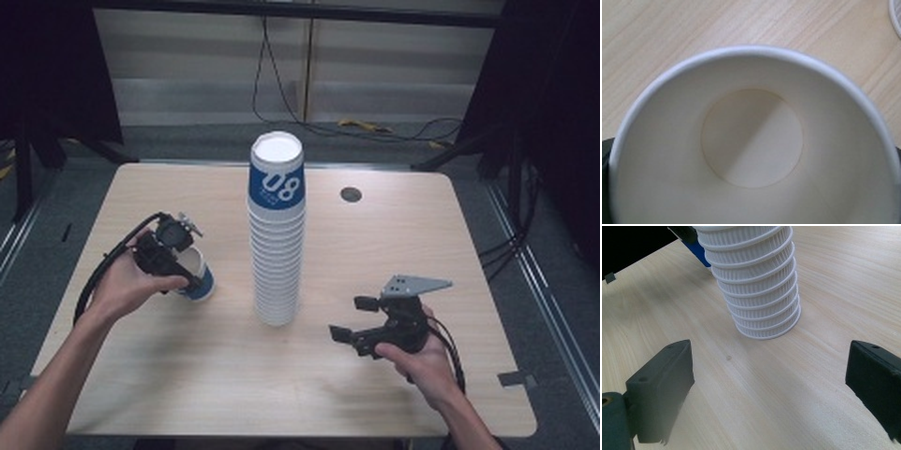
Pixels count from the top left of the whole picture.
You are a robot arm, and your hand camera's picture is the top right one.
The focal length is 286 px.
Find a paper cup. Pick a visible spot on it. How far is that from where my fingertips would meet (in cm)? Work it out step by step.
Where the fingertips would meet: pixel (735, 152), depth ≈ 11.4 cm
Paper cup: pixel (753, 173), depth ≈ 12.7 cm
Ahead = object depth − fingertip depth = 12.7 − 11.4 = 1.3 cm
Right of the fingertips ≈ 0.9 cm
Down from the fingertips ≈ 1.0 cm
Straight-line distance = √(ahead² + right² + down²) = √(1.3² + 0.9² + 1.0²) = 1.9 cm
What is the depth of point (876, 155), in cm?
6.8
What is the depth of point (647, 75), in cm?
18.5
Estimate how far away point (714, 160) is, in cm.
12.7
